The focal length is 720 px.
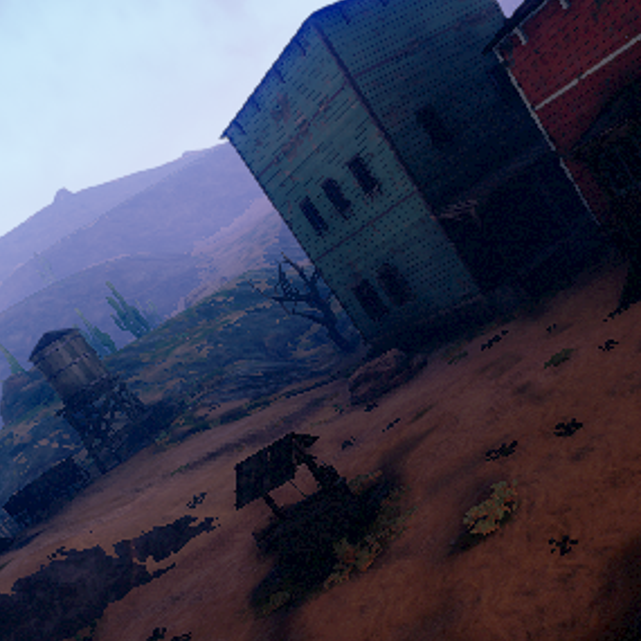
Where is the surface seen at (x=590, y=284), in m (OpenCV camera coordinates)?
(7.78, -1.02, 19.96)

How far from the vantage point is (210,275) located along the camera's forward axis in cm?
8021

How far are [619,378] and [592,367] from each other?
4.31ft

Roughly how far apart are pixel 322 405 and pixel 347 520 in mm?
12898

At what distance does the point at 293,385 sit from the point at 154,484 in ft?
32.8

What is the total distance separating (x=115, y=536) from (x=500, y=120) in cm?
1903

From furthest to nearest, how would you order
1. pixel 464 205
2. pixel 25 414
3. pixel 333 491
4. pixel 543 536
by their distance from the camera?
pixel 25 414 > pixel 464 205 > pixel 333 491 > pixel 543 536

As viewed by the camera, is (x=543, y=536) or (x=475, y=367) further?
(x=475, y=367)

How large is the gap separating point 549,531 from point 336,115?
18084 mm

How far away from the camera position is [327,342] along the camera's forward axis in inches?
1855

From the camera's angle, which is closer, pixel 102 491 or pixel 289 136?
pixel 289 136

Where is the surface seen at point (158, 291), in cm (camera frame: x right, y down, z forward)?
(-1723, -298, 8179)

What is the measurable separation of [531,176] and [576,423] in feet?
44.0

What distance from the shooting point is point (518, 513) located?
10.4m

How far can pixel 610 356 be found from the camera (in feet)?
45.5

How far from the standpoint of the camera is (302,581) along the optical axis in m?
13.7

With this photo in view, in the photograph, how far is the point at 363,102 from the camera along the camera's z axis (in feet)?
76.2

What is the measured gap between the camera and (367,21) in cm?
2406

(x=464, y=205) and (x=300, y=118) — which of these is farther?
(x=300, y=118)

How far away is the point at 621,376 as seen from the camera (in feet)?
41.5

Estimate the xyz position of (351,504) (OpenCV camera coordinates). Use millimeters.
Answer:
(726, 3904, 14941)

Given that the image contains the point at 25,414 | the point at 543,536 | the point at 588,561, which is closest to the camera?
the point at 588,561

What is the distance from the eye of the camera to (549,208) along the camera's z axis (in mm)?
23500
